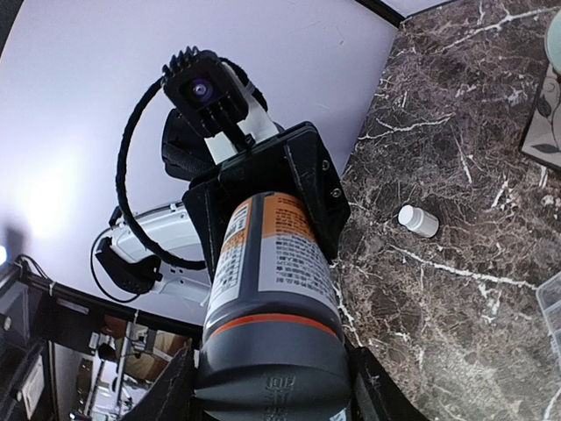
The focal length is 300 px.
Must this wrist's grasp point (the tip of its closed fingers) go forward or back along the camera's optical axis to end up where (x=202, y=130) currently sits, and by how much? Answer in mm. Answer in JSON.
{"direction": "forward", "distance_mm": 82}

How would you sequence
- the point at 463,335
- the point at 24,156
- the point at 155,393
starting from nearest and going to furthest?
the point at 155,393 → the point at 463,335 → the point at 24,156

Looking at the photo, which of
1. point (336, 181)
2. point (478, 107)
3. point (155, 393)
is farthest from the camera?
point (478, 107)

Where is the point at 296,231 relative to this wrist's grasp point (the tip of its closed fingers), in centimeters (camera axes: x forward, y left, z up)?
(3.6, -1.0, 4.3)

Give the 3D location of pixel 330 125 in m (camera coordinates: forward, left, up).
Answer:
(0.717, -0.143, 0.212)

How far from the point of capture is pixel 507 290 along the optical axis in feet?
0.846

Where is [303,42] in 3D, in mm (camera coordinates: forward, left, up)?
(651, -76, 410)

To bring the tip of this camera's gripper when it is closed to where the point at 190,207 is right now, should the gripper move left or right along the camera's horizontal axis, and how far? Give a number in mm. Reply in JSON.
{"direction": "left", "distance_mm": 52}

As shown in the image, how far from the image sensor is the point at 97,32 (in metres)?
0.526

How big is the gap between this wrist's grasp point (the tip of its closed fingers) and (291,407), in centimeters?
1.7

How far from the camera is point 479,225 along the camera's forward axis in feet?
1.058

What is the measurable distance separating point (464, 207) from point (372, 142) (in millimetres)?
309

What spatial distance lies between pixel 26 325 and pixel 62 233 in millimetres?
4364

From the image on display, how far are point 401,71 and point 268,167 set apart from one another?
0.561m

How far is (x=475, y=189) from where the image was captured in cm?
34.3

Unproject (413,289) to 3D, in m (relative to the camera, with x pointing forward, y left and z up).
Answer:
(0.397, -0.206, -0.115)

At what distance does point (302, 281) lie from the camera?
102 millimetres

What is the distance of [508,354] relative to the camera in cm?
22.6

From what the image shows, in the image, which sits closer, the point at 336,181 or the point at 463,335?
the point at 336,181

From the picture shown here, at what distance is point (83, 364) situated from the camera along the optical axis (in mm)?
4109

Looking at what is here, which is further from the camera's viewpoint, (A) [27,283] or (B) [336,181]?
(A) [27,283]

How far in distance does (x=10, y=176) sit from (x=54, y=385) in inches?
222.35

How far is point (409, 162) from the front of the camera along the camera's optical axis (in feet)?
1.609

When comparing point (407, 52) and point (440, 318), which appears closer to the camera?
point (440, 318)

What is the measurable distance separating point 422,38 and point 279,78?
34.9cm

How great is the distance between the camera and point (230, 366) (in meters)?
0.073

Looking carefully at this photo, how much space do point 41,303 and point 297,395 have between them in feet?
3.301
